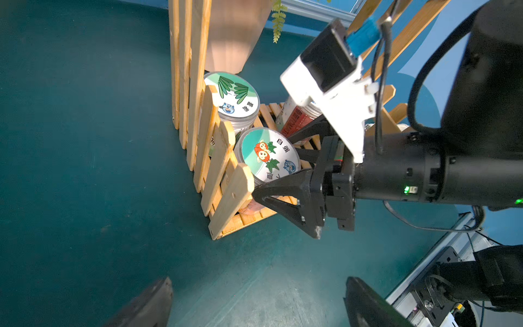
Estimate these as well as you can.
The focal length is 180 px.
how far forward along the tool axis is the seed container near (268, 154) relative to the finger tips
13.8 centimetres

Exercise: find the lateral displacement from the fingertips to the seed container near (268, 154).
right 1.3 centimetres

